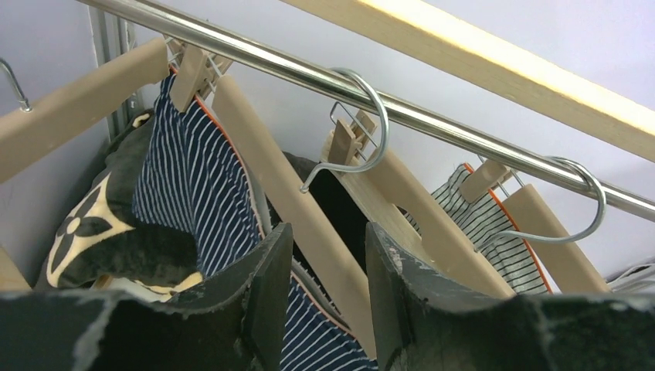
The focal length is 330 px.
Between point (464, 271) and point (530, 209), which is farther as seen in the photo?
point (530, 209)

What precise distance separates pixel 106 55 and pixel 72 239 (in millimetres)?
268

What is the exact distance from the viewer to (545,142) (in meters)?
0.609

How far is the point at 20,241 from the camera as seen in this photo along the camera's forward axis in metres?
0.442

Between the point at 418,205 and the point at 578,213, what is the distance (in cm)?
68.8

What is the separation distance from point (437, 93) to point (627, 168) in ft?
1.361

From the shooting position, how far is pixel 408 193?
222mm

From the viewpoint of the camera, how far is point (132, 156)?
509 millimetres

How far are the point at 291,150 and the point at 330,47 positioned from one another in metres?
0.220

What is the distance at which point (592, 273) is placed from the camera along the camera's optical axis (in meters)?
0.232

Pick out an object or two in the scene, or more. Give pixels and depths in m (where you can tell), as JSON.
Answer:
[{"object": "metal rail", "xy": [432, 115], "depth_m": 0.141}, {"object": "wooden clip", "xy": [189, 78]}]

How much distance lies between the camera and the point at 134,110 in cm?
58.6

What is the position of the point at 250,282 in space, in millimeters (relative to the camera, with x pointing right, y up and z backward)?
(-20, -23, -80)

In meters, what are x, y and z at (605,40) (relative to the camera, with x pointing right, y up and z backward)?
(0.386, 0.207, -0.468)

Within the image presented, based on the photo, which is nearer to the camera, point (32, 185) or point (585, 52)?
point (32, 185)

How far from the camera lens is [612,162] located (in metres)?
0.625

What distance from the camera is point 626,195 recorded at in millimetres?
160

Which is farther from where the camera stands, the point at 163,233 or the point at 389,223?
the point at 163,233
